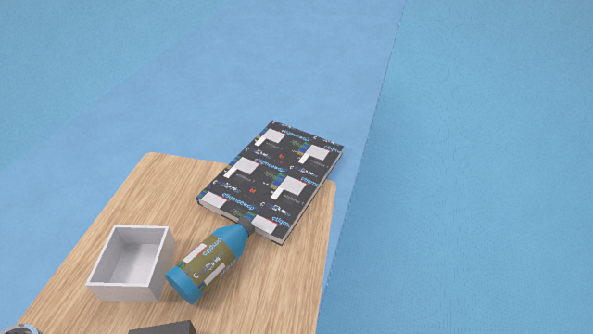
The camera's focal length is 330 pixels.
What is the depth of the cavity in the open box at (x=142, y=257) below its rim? 1.7 in.
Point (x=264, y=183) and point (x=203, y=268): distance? 7.5 in.
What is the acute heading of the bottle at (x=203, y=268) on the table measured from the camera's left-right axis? 53 deg.
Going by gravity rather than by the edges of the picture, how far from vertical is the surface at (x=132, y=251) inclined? 90 deg.
